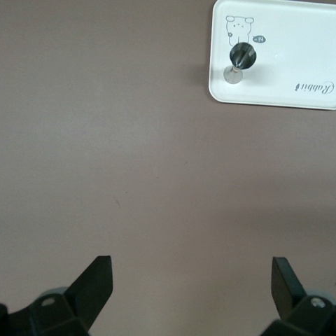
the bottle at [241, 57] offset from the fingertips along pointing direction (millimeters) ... 325
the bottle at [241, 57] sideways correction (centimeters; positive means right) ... 6.6
